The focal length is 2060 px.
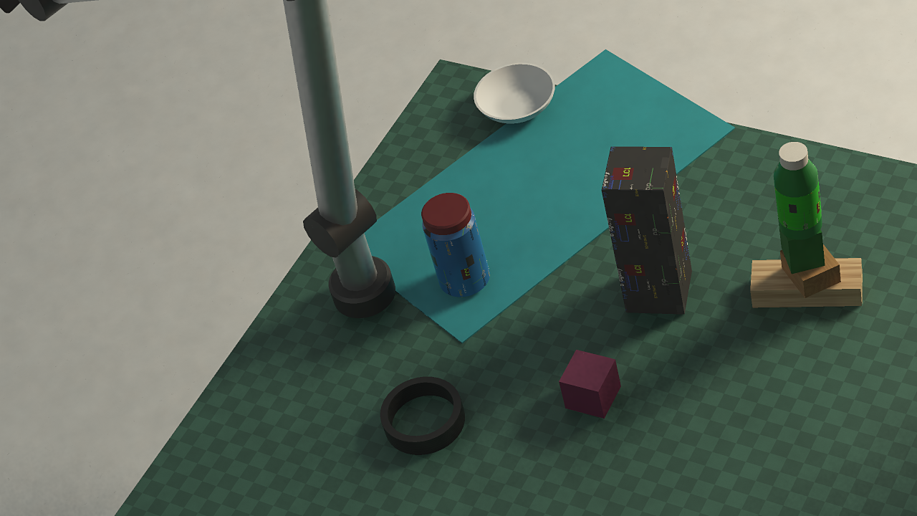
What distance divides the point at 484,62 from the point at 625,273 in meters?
1.390

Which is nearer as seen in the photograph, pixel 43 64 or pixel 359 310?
pixel 359 310

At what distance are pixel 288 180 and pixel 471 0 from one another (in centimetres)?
52.0

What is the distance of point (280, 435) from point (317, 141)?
0.358m

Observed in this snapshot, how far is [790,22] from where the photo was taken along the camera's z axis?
3.582 meters

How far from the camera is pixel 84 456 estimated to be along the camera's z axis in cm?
321.8

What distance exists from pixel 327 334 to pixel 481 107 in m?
0.383

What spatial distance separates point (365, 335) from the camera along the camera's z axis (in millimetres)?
2437

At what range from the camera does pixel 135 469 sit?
3.181m

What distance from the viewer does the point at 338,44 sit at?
3.774 metres

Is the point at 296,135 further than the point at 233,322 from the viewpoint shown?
Yes

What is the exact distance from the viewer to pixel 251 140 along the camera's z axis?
3.642 metres

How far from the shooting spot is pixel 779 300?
233.6 centimetres

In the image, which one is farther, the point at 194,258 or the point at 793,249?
the point at 194,258

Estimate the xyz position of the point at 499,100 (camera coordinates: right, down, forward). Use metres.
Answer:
(0.053, -0.203, 2.659)

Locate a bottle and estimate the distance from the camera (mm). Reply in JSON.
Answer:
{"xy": [797, 193], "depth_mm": 2201}

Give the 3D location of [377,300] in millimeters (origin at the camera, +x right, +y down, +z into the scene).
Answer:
(-95, 50, 2435)

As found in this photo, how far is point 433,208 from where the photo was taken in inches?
93.62
